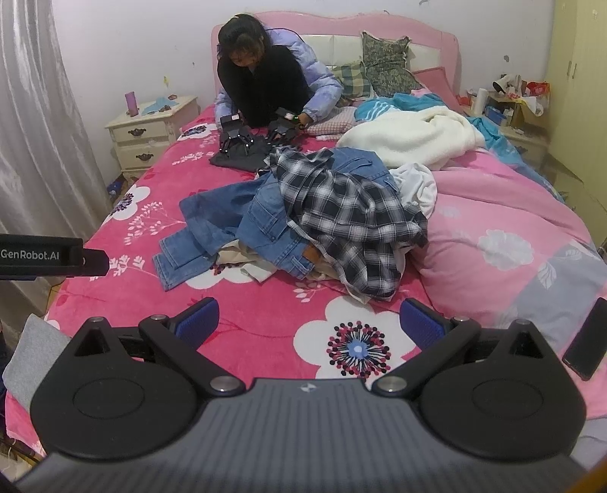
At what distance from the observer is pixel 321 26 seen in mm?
1230

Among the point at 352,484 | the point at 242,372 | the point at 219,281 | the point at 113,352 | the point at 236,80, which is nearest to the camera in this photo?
the point at 352,484

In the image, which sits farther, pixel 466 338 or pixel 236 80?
pixel 236 80

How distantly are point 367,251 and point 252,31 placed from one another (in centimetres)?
96.6

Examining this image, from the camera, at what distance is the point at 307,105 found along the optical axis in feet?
3.57

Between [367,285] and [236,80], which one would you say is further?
[236,80]

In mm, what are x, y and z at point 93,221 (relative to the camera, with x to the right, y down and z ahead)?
(-1279, -153, 1344)

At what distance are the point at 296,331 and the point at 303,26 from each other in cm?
155.1

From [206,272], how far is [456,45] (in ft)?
5.70

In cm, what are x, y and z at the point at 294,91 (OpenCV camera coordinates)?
(-5.8, -66.8, 109.3)

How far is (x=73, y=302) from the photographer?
1.977 ft

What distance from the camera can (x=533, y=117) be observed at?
45.72 inches

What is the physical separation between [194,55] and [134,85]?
1.728ft

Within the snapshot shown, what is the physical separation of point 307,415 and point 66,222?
67.49 inches

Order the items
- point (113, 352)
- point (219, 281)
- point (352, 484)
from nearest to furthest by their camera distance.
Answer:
point (352, 484), point (113, 352), point (219, 281)

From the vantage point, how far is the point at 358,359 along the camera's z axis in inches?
20.54

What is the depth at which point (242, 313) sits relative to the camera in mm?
605

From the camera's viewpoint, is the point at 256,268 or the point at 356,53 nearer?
the point at 256,268

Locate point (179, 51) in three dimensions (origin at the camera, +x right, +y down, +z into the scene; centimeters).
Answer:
(-84.0, -127.2, 139.1)

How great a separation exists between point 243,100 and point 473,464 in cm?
131.2

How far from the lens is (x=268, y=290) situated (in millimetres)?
652

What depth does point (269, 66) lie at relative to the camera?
1000 mm

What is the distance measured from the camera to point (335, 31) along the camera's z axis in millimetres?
1240
